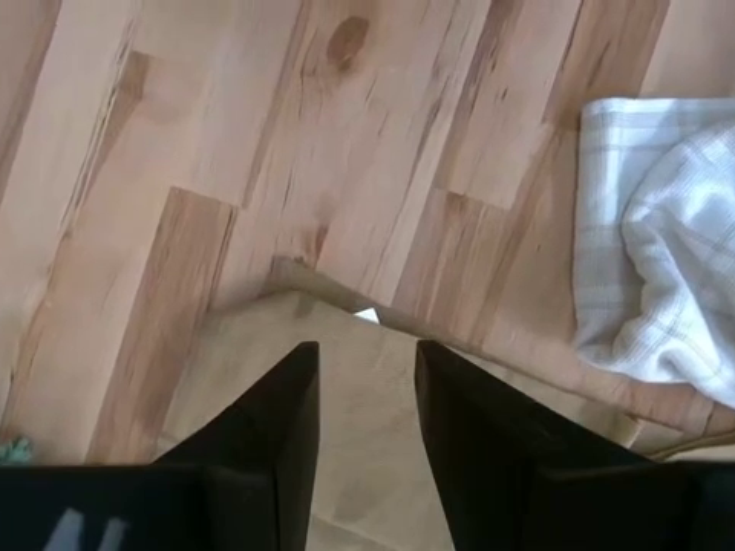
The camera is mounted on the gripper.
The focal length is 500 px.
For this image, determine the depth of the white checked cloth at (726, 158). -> 23.7 centimeters
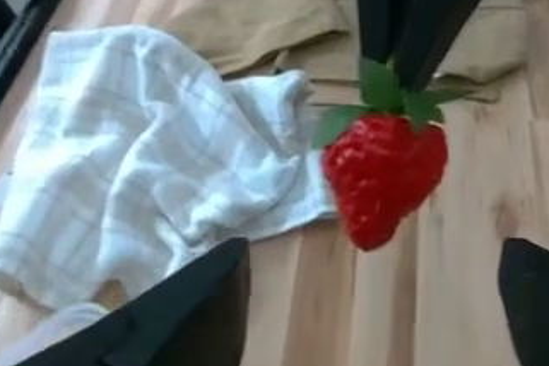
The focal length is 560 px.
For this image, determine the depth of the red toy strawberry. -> 14.1 centimeters
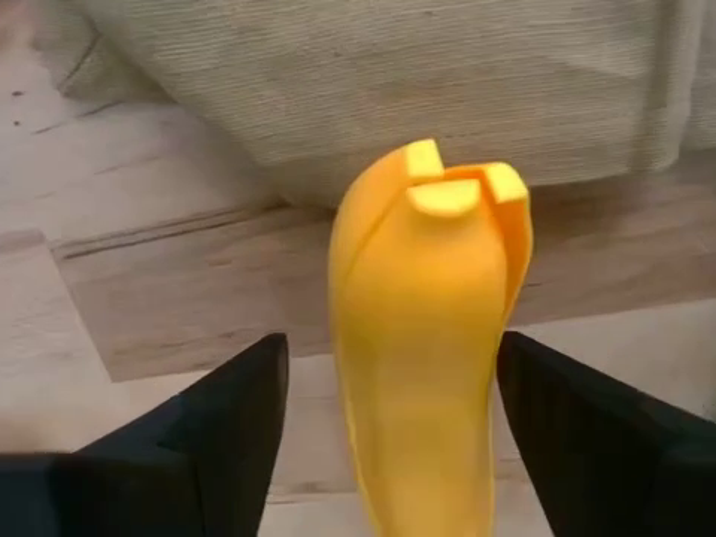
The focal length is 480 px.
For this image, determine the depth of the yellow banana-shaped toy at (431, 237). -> 7.2 centimeters
